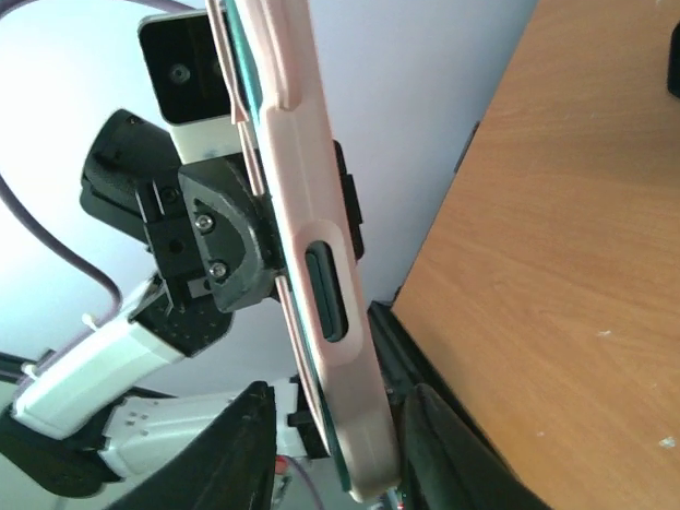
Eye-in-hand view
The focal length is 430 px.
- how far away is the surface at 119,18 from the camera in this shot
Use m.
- Roughly 0.557m.
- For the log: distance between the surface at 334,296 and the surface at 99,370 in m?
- Roughly 0.345m.
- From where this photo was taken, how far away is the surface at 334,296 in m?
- Roughly 0.075m.
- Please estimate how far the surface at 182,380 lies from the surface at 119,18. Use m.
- Roughly 0.560m.
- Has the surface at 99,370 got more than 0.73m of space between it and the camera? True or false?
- False.
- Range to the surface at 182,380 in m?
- Roughly 0.732m.
